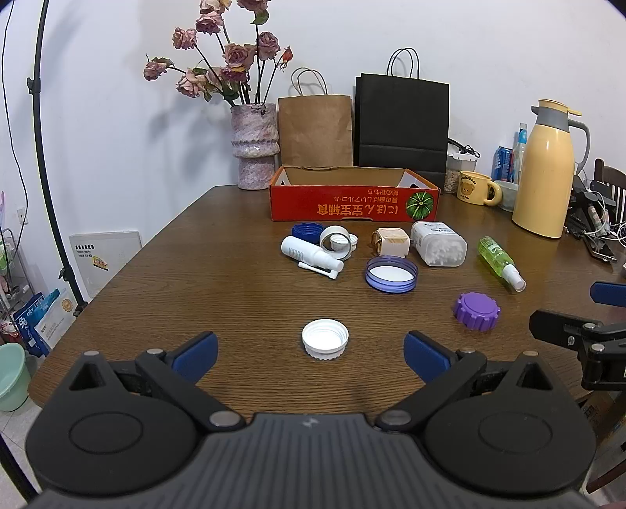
What's the depth to the spot at pixel x=440, y=397?
2.6 inches
What's the depth to the spot at pixel x=344, y=96?
28.3 inches
What's the depth to the spot at pixel x=513, y=131?
30.3 inches
What's the depth to the white cap located at x=326, y=338?
9.9 inches
What's the depth to the spot at pixel x=160, y=150?
32.7 inches
What's the depth to the spot at pixel x=484, y=303?
11.2 inches
Please report the distance between the lens and the spot at pixel x=527, y=190.
20.2 inches
What is the depth value of the spot at pixel x=181, y=137?
32.0 inches
